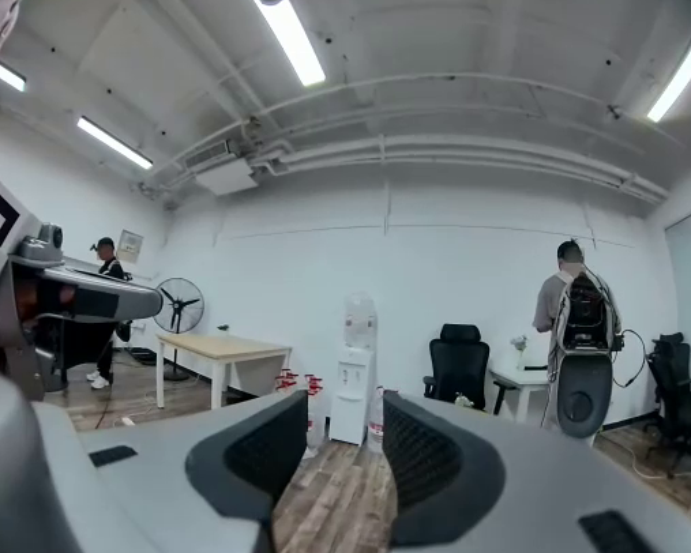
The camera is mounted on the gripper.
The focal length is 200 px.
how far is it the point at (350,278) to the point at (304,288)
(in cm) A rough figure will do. 52 centimeters
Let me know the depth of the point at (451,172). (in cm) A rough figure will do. 212 centimeters
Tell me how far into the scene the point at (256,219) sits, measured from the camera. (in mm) 2691 millimeters
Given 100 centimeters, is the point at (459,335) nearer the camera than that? no
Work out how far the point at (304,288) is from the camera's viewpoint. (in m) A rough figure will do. 2.21 meters
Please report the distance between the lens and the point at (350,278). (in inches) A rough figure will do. 82 inches
